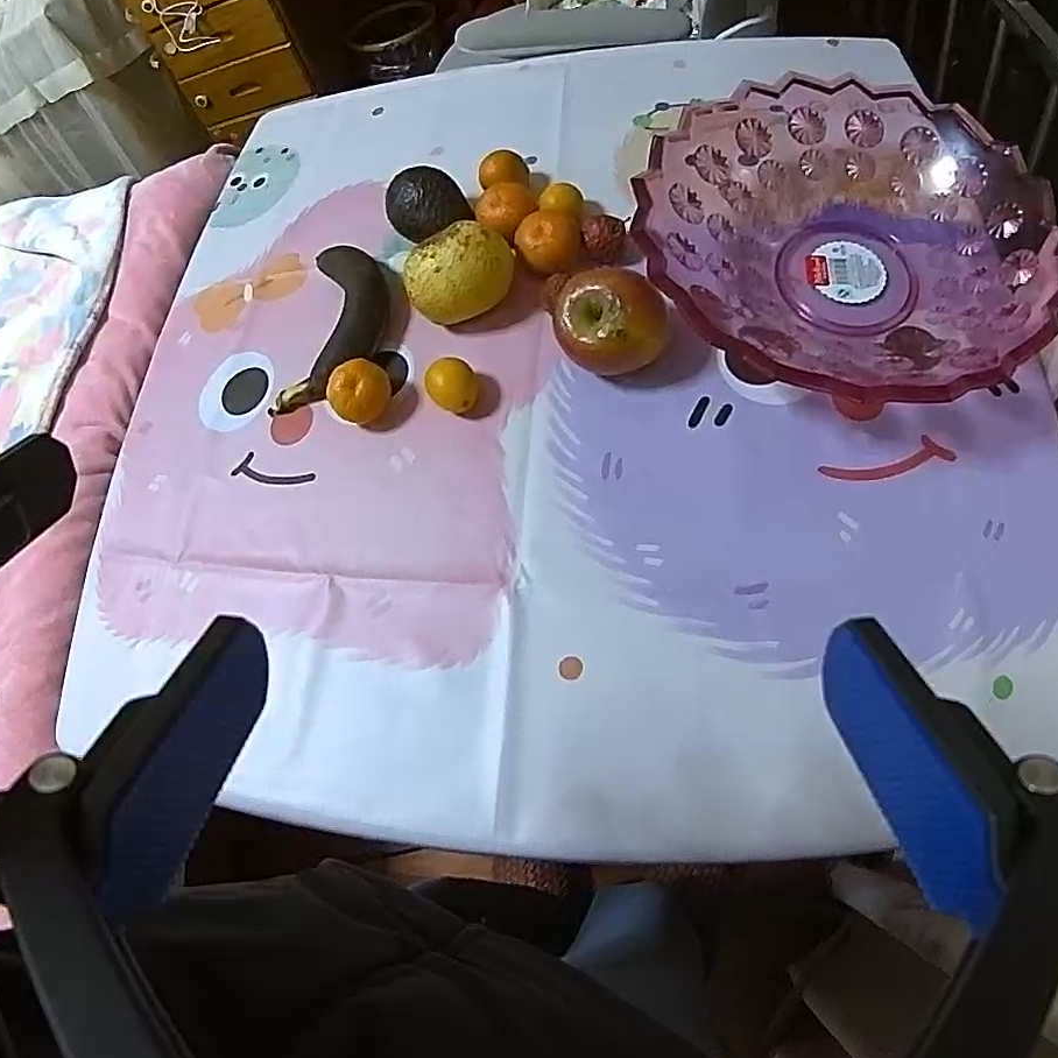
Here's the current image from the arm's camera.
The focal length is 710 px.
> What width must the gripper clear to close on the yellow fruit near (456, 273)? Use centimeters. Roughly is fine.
7
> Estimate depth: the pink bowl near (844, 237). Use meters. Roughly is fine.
0.45
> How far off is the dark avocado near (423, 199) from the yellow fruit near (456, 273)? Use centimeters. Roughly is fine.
9
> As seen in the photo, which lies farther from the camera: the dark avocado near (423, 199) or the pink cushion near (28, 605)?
pink cushion
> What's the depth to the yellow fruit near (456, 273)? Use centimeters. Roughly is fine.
43
